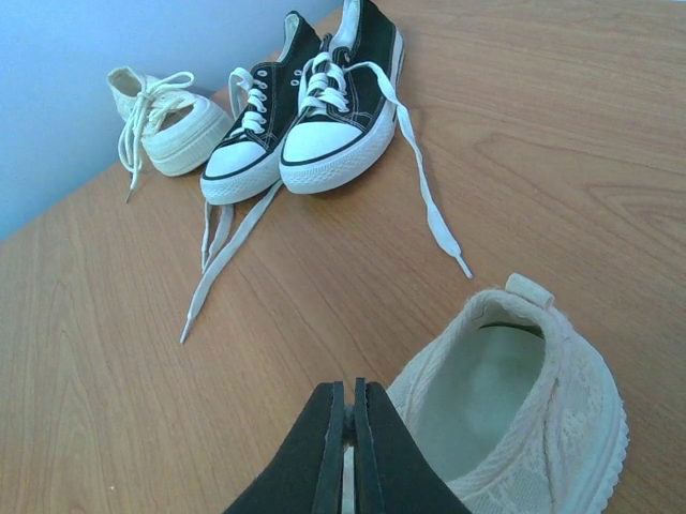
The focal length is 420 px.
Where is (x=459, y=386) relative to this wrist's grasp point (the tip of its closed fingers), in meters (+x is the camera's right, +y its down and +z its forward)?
(0.043, 0.015, 0.063)

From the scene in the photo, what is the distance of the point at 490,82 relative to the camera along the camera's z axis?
1.195 feet

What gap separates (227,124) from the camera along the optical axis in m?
0.454

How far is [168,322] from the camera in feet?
1.095

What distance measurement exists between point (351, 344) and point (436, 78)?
0.280 m

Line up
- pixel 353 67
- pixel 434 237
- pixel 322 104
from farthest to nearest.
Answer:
pixel 353 67 > pixel 322 104 > pixel 434 237

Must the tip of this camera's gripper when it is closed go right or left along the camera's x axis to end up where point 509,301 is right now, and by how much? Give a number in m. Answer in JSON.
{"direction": "right", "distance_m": 0.055}

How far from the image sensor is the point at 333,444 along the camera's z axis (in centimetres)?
6.8

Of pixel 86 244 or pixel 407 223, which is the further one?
pixel 86 244

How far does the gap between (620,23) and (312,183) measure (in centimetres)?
28.9

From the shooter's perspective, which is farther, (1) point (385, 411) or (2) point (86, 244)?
(2) point (86, 244)

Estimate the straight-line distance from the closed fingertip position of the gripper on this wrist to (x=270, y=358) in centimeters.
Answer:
18.8

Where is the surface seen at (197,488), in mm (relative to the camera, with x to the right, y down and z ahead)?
(-83, 133, 237)

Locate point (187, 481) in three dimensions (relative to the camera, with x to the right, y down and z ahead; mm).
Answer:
(-91, 131, 243)

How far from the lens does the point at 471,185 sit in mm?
299

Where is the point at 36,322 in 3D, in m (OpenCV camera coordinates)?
(-0.303, 0.066, 0.410)

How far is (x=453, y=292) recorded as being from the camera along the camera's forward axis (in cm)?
25.1

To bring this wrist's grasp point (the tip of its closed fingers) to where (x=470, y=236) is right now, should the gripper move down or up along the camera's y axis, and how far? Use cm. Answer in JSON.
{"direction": "up", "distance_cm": 4.7}

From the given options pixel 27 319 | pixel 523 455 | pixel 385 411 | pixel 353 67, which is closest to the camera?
pixel 385 411

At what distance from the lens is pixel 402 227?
0.300 meters

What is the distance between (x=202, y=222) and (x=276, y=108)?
0.133 m

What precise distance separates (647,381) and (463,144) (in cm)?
20.8

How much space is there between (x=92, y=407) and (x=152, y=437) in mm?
73

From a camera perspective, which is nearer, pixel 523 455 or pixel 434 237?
pixel 523 455

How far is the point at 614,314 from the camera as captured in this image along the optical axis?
208 mm

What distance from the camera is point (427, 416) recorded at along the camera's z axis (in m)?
0.150

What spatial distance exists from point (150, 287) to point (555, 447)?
1.122 ft
